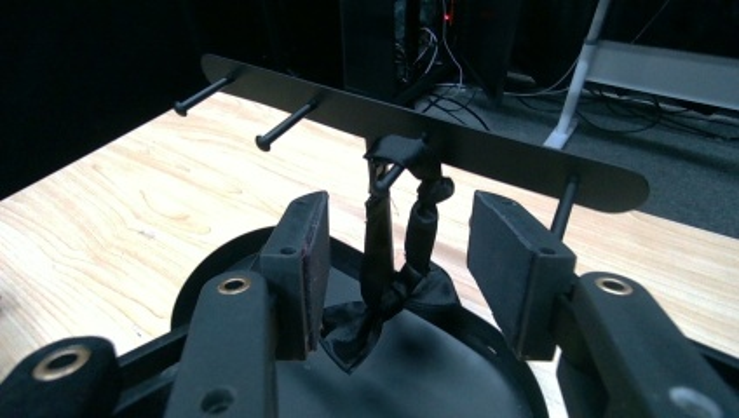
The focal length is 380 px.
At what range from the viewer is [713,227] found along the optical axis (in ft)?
3.619

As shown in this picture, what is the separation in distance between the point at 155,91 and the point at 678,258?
1.528m

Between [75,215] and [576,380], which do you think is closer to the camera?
[576,380]

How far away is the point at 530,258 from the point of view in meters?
0.073

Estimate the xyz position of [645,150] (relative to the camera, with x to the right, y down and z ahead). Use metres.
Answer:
(1.016, -0.214, 1.379)

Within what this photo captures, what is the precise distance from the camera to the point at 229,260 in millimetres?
356

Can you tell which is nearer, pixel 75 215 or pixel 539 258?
pixel 539 258

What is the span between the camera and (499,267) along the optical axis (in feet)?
0.284

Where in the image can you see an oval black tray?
[210,276]

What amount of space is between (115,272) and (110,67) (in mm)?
1132

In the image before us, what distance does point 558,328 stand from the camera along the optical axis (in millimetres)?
73

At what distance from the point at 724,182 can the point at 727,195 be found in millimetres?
74

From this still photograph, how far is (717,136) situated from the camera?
1.398 m

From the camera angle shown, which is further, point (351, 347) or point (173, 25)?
point (173, 25)

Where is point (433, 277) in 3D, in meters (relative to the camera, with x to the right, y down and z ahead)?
(0.044, 0.047, 0.260)

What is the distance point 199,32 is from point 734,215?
74.92 inches

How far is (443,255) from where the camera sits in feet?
1.167

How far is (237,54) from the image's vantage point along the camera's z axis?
161.0 centimetres
